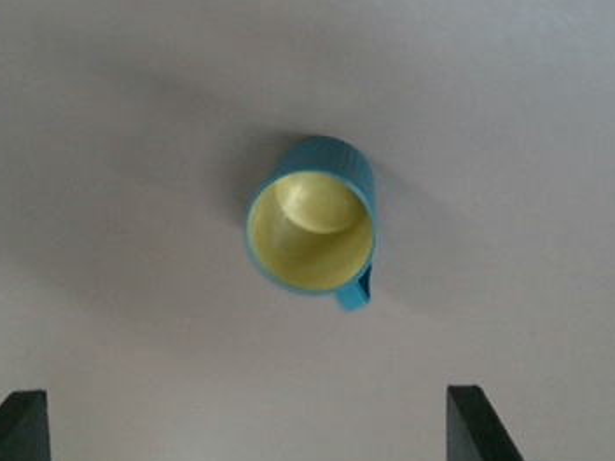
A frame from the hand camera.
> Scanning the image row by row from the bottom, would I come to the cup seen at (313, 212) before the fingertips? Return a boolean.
False
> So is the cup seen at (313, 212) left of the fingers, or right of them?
Right
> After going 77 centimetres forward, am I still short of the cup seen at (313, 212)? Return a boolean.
False
